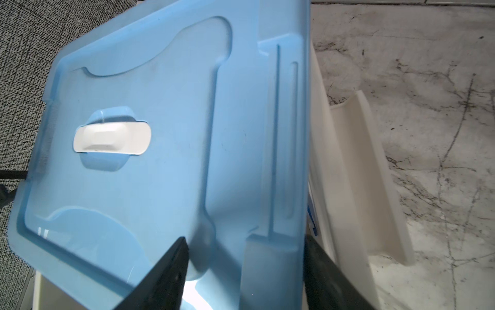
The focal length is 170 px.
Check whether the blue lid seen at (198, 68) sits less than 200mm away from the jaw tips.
Yes
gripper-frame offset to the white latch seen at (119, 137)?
Left: 98mm / up: 31mm / forward: 71mm
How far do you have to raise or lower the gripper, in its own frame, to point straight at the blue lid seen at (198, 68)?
Up: 80mm
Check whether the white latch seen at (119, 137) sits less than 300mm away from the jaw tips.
Yes
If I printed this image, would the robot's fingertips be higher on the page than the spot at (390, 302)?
Yes
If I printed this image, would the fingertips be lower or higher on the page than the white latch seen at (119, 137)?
Lower
